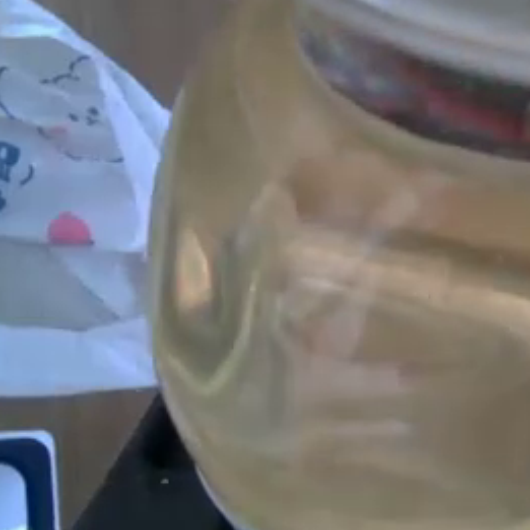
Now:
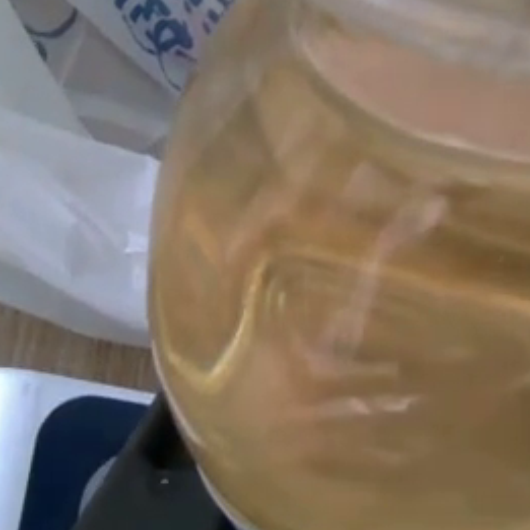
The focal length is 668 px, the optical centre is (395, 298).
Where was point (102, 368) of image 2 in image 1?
out of view
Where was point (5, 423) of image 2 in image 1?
out of view
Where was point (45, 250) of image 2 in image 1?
out of view
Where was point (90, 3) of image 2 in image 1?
out of view
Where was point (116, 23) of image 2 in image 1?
out of view
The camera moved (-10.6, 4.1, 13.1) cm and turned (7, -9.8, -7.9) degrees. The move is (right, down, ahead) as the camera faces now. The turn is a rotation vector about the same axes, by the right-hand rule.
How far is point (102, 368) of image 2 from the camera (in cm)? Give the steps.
In image 1: out of view, so can't triangulate
Estimated depth ≈ 19.8 cm
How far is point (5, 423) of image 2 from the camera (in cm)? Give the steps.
In image 1: out of view, so can't triangulate
Estimated depth ≈ 12.8 cm
